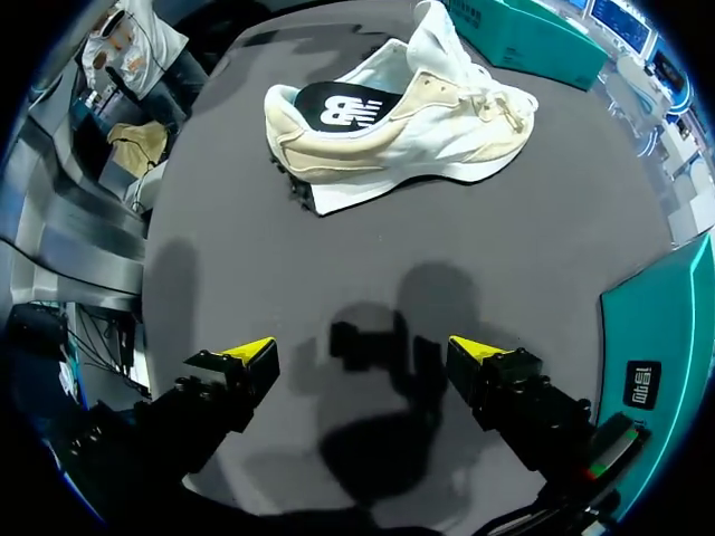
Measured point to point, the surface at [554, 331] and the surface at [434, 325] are 13.2 centimeters apart.
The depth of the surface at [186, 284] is 23.0 centimeters.
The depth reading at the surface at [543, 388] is 5.3 centimeters.
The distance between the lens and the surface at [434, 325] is 18.9 centimeters.
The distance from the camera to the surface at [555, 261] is 18.4 centimeters.
